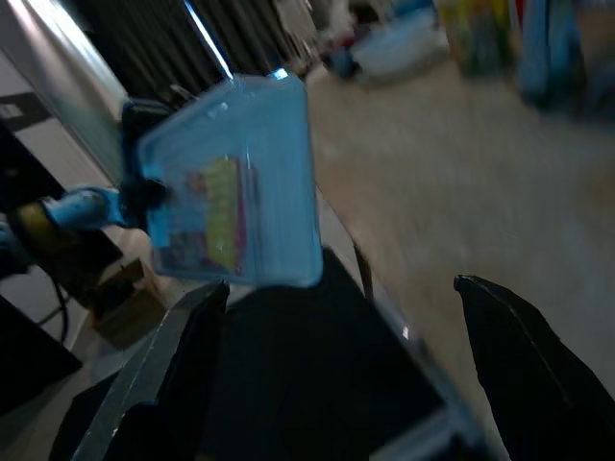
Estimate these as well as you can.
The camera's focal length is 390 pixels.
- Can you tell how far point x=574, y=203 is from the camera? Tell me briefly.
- Looks like 26.5 cm.
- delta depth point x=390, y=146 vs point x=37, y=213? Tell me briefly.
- Close to 12.3 cm.
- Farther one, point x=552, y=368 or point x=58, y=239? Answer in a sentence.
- Point x=58, y=239, it's more distant.
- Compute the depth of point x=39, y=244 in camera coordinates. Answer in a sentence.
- The depth is 39.5 cm.
